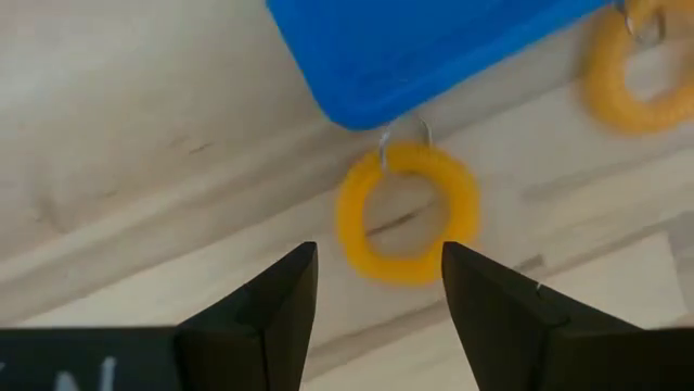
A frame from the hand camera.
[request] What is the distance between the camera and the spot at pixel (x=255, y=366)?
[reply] about 2.2 in
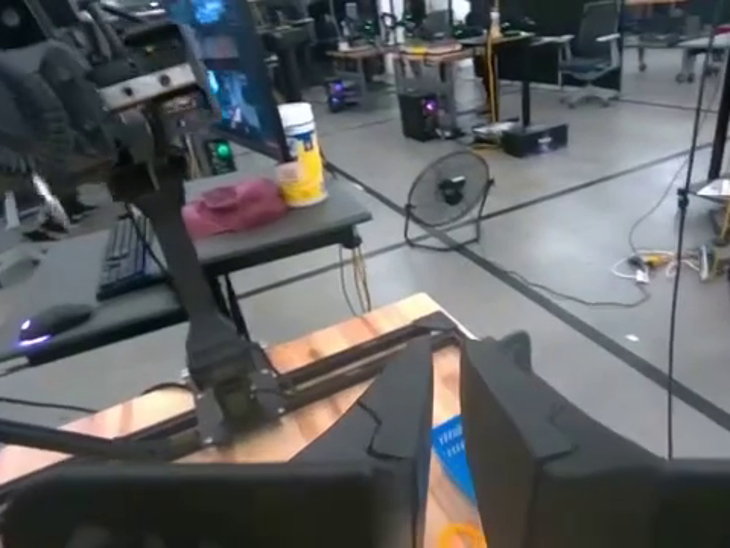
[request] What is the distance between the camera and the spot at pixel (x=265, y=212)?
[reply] about 42.8 in
